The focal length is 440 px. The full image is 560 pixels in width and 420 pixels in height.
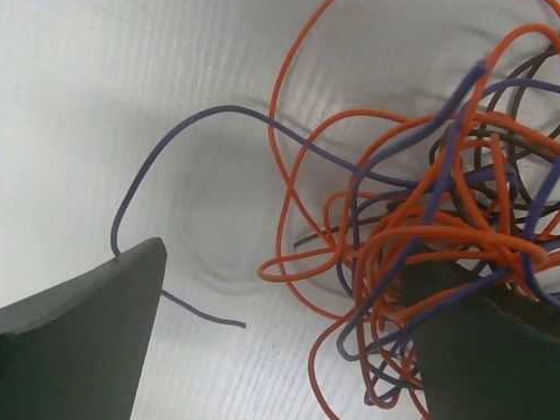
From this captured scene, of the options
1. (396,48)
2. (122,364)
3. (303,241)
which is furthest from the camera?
(303,241)

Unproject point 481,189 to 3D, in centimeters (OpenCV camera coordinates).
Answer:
(6.4, -0.6, 13.7)

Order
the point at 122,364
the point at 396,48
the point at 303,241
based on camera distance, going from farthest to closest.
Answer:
the point at 303,241, the point at 396,48, the point at 122,364

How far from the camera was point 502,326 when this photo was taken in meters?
0.08

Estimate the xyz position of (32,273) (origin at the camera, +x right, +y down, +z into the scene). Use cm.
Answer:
(-10.7, 2.8, 18.9)

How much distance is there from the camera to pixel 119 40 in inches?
6.11

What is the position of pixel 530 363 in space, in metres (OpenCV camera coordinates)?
(0.042, 0.026, 0.072)

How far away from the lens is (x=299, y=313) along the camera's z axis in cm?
16.9

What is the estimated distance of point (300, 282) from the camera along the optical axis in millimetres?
166

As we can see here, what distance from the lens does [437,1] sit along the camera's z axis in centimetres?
13.3

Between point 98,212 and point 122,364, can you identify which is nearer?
point 122,364

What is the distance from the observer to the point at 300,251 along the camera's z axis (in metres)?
0.16

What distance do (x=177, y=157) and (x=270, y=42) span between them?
53 millimetres

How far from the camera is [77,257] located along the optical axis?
7.17 inches

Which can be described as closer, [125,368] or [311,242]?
[125,368]

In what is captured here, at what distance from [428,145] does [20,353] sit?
4.97 inches

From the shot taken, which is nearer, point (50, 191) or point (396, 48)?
point (396, 48)

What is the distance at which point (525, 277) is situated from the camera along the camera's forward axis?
4.01 inches

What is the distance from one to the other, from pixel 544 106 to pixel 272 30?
91 mm

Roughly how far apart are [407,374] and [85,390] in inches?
3.97

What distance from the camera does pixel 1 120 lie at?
17.2 cm

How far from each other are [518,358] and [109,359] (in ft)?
0.29

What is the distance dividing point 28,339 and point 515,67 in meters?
0.15
